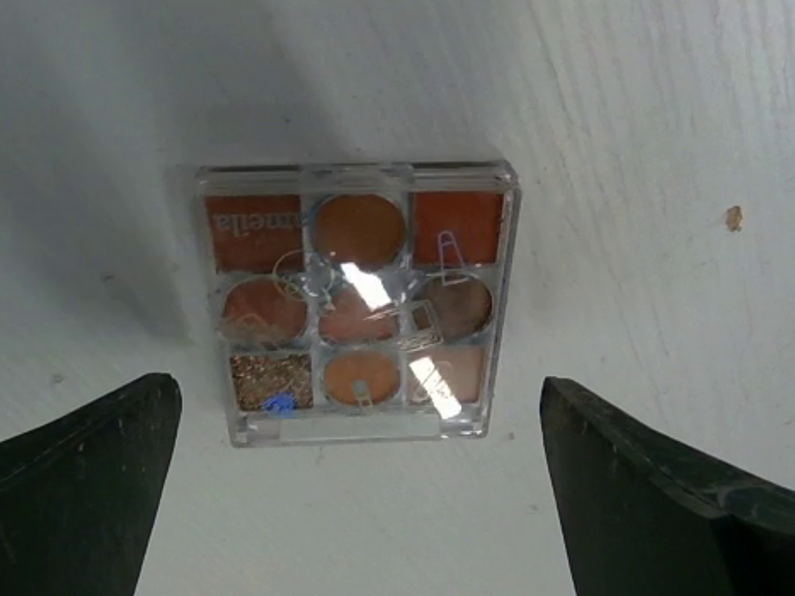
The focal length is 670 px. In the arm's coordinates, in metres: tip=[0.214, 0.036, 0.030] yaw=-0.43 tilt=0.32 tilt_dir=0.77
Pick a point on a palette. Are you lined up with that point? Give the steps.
Palette: pixel (361, 276)
Spot straight below the gripper: (351, 354)
Gap right in the image ≈ 0.003 m
Gap up in the image ≈ 0.022 m
Image right, in the arm's axes = (cos(yaw), sin(yaw)) = (cos(-0.43), sin(-0.43)) = (0.909, -0.417)
Image up, in the arm's axes = (-sin(yaw), cos(yaw)) = (0.417, 0.909)
Move = gap right × image right + gap up × image up = 0.003 × (0.909, -0.417) + 0.022 × (0.417, 0.909) = (0.012, 0.019) m
Goal = tip + move = (0.214, 0.036) + (0.012, 0.019) = (0.226, 0.055) m
Distance to move = √(0.012² + 0.019²) = 0.022 m
Lined up (within 0.02 m)? 0.022 ≥ 0.02, so no
